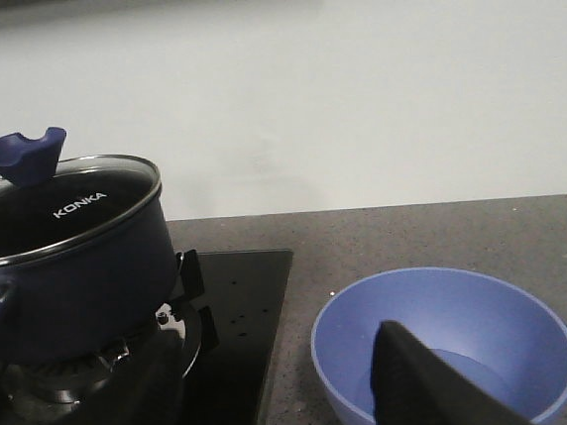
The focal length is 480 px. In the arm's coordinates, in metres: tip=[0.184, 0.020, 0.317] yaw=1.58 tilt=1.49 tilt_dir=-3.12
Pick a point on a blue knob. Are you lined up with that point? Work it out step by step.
Blue knob: at (26, 160)
Where the gripper would land if it went straight down: below the picture
Gap right in the picture ≈ -0.167 m
Gap up in the picture ≈ 0.226 m
Picture right, in the arm's axes = (cos(yaw), sin(yaw)) = (cos(1.58), sin(1.58)) = (-0.009, 1.000)
Picture up, in the arm's axes = (-sin(yaw), cos(yaw)) = (-1.000, -0.009)
Move = gap right * picture right + gap up * picture up = -0.167 * (-0.009, 1.000) + 0.226 * (-1.000, -0.009) = (-0.224, -0.169) m
New position = tip + move = (0.184, 0.020) + (-0.224, -0.169) = (-0.040, -0.149) m
Distance to move = sqrt((-0.224)^2 + (-0.169)^2) = 0.281 m
Lined up (within 0.02 m)? 0.281 >= 0.02, so no
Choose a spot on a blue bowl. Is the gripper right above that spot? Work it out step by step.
Blue bowl: at (485, 326)
Where the gripper would land if it went straight down: below the picture
Gap right in the picture ≈ 0.122 m
Gap up in the picture ≈ 0.184 m
Picture right, in the arm's axes = (cos(yaw), sin(yaw)) = (cos(1.58), sin(1.58)) = (-0.009, 1.000)
Picture up, in the arm's axes = (-sin(yaw), cos(yaw)) = (-1.000, -0.009)
Move = gap right * picture right + gap up * picture up = 0.122 * (-0.009, 1.000) + 0.184 * (-1.000, -0.009) = (-0.185, 0.120) m
New position = tip + move = (0.184, 0.020) + (-0.185, 0.120) = (-0.001, 0.140) m
Distance to move = sqrt((-0.185)^2 + 0.120^2) = 0.221 m
Lined up (within 0.02 m)? 0.221 >= 0.02, so no
